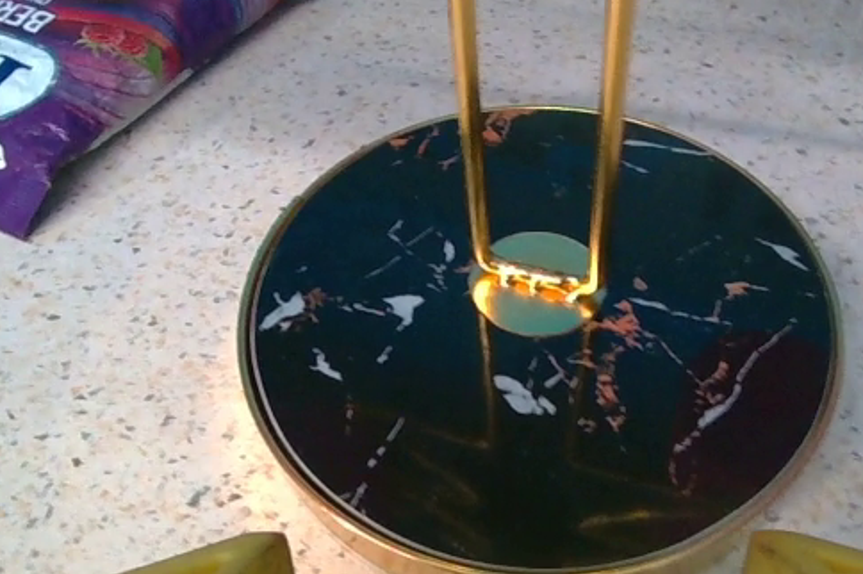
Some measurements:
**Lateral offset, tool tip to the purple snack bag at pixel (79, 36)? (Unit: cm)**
16 cm to the left

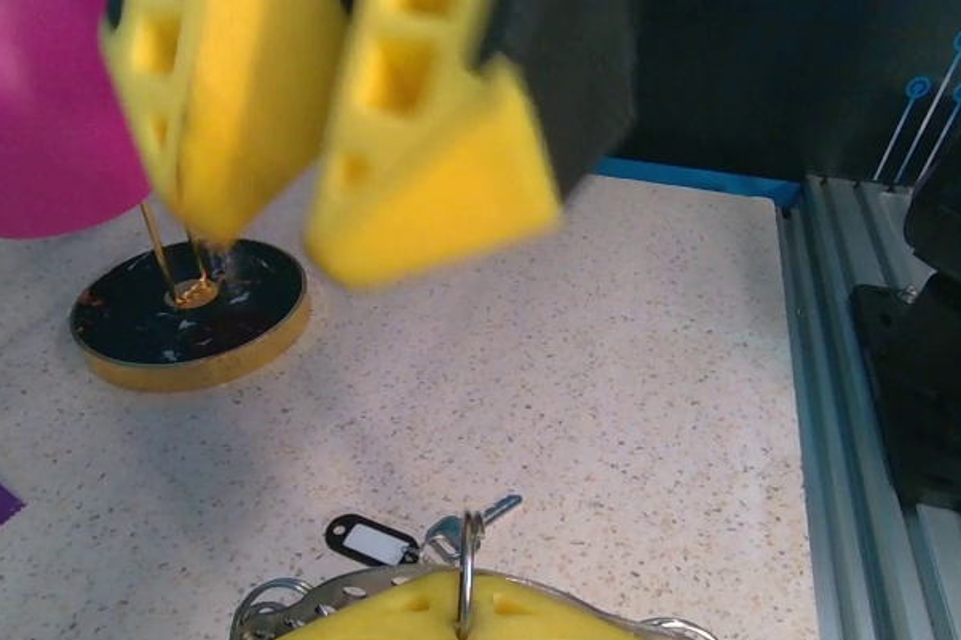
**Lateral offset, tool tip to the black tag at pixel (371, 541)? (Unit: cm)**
4 cm to the left

